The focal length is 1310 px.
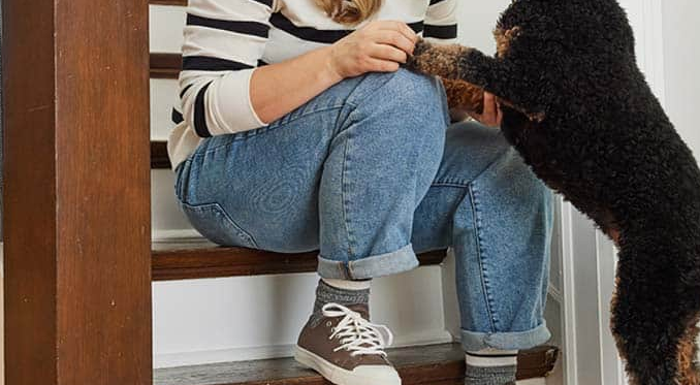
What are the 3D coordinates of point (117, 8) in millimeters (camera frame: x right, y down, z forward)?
(-280, -221, 1562)

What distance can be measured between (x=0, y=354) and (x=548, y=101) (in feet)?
2.67

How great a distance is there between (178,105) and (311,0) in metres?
0.28

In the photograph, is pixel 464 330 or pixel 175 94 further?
pixel 175 94

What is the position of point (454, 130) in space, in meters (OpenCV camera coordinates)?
(0.17, -0.10, 2.13)

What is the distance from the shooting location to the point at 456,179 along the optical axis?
6.73 ft

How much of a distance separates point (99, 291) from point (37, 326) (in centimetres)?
8

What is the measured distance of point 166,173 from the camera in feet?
7.44

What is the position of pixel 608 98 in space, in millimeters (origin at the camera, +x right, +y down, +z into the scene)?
(346, -126, 1765)

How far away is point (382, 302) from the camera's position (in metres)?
2.26

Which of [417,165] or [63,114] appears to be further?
[417,165]

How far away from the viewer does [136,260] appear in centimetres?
158

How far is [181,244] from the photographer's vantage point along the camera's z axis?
6.95 ft

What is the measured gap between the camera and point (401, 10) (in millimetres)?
2130

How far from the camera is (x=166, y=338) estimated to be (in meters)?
1.98

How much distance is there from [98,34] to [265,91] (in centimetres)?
39

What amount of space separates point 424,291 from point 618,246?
58cm

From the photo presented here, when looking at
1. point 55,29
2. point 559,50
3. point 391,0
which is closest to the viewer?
point 55,29

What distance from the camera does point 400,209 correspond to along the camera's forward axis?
190 cm

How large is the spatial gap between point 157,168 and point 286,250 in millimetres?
334

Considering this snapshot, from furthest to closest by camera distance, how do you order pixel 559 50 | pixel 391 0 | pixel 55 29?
1. pixel 391 0
2. pixel 559 50
3. pixel 55 29

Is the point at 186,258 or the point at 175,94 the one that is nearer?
the point at 186,258

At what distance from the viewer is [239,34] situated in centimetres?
195
